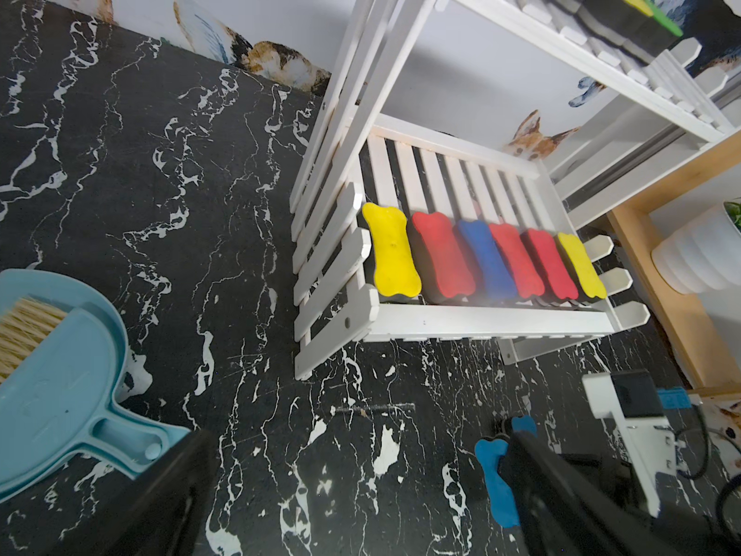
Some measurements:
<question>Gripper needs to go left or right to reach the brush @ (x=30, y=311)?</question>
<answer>left</answer>
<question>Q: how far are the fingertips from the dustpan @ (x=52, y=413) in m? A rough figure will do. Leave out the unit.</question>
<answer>0.24</answer>
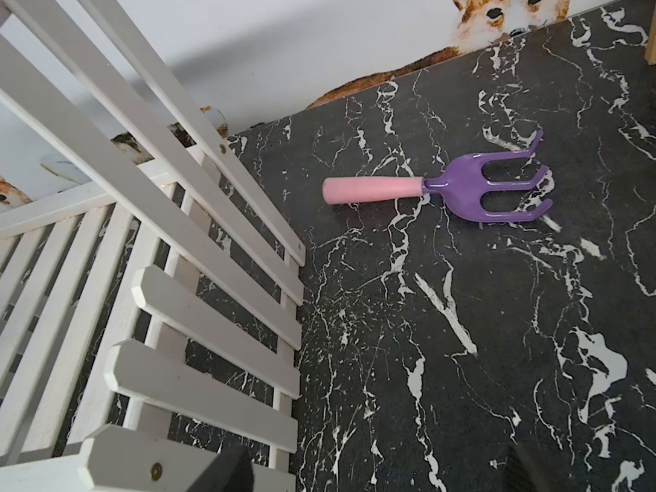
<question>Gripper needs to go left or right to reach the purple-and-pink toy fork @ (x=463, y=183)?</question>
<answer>right</answer>
